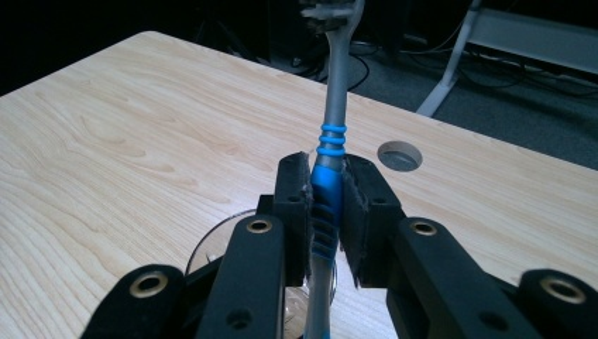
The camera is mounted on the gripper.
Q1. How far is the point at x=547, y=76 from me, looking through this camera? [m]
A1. 1.627 meters.

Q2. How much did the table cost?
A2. Can't tell from the photo.

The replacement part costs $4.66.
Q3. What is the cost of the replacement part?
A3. $4.66

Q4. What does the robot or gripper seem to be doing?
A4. It seems to be holding a toothbrush upright above a clear container on a table.

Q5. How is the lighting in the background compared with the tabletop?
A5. The background is much darker than the tabletop.

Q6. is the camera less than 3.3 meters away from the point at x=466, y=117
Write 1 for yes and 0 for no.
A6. 1

